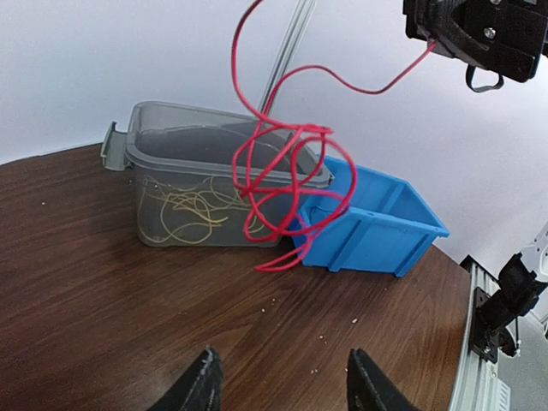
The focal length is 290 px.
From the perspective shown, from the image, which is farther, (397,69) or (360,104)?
(360,104)

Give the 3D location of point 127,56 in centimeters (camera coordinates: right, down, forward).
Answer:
(-28.2, -29.0, 42.2)

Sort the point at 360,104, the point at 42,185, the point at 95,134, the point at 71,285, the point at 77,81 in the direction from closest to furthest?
the point at 71,285, the point at 42,185, the point at 77,81, the point at 95,134, the point at 360,104

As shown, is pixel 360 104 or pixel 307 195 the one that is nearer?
pixel 307 195

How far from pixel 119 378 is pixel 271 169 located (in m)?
0.251

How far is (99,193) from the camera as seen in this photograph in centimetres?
36.2

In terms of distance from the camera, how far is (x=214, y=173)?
0.893 feet

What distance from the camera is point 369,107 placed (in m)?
0.674

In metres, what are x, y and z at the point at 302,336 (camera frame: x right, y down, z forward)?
(0.024, 0.139, 0.308)

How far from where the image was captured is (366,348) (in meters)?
0.321

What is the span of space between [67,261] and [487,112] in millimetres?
794

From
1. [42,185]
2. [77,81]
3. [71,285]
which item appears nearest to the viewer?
[71,285]

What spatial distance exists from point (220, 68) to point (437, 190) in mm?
600

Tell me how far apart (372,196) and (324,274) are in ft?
0.642

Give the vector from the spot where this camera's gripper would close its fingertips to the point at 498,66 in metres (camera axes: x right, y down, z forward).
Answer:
(0.131, -0.143, 0.032)

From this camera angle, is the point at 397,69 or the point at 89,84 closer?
the point at 89,84

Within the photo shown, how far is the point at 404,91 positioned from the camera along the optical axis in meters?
0.607

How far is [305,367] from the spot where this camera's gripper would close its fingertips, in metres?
0.215

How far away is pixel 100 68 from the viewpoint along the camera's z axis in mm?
397

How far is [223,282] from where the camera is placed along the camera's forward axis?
33.1cm

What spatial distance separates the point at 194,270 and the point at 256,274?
7.9 centimetres

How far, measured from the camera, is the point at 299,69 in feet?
2.434

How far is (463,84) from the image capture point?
1.696ft

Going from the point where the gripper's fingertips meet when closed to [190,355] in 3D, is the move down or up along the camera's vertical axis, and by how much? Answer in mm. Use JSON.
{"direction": "down", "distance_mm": 83}

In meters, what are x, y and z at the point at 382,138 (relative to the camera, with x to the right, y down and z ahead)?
(0.254, -0.191, 0.677)

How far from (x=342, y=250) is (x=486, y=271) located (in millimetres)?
509

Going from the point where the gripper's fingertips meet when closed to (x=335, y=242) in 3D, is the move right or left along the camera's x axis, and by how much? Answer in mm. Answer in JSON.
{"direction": "right", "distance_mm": 72}
